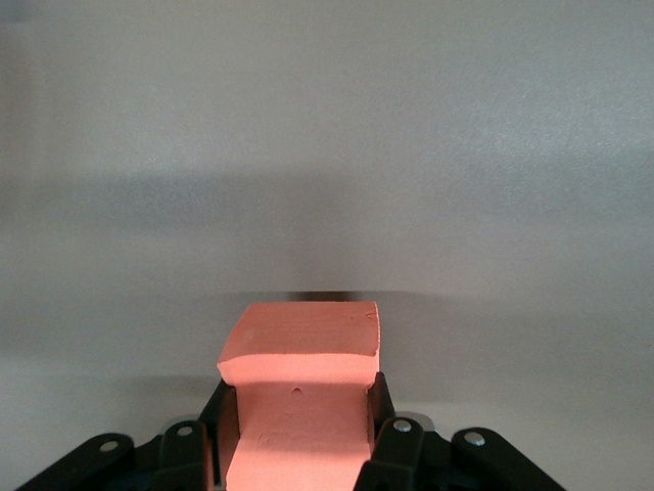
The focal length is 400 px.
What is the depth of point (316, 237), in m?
0.21
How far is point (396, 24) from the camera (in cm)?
18.8
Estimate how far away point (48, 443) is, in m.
0.26
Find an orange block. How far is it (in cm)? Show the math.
Location: (300, 360)
Edge pixels: (237, 396), (366, 396)
Apparent span = 366 - 237 = 129 px
Physical span ≈ 4.6 cm
Depth = focal length * physical span / apparent span = 400 * 4.6 / 129 = 14.3 cm
